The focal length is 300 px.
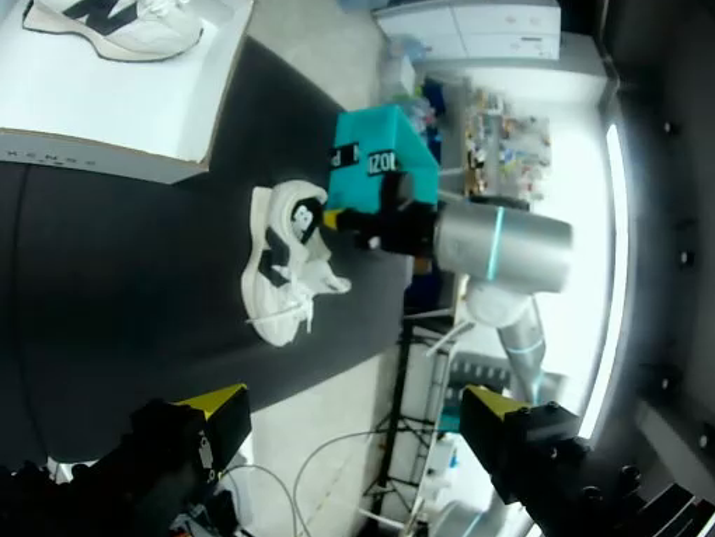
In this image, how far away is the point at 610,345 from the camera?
2.16 metres

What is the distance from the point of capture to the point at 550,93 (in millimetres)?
2617

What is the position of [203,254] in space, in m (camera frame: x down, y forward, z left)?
(-0.023, 0.403, 0.231)

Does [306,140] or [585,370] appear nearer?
[306,140]

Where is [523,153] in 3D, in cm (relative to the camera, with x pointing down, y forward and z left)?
(-135.2, 286.4, -192.0)

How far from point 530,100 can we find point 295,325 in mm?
3960

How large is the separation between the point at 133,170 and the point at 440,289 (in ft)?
9.49

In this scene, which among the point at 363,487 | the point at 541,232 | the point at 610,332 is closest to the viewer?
the point at 541,232

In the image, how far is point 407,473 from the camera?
3229 millimetres

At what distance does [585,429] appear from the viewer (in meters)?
2.19

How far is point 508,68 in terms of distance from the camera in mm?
2432

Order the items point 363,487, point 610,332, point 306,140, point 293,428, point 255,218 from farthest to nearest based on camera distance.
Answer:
point 363,487
point 610,332
point 293,428
point 306,140
point 255,218

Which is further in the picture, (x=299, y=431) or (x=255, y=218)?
(x=299, y=431)

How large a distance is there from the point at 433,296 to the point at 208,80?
2817 mm

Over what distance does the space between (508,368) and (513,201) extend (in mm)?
1629

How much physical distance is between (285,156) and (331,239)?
237 millimetres

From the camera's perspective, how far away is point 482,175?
2.97 metres

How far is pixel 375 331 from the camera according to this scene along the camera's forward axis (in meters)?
0.98

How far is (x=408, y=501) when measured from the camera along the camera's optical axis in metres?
3.17

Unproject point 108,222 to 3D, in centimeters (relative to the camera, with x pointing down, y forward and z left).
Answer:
(-6.0, 26.3, 30.3)

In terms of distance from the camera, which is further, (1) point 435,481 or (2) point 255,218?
(1) point 435,481

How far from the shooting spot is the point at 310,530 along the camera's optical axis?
1.99m

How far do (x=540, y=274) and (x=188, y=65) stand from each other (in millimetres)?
565
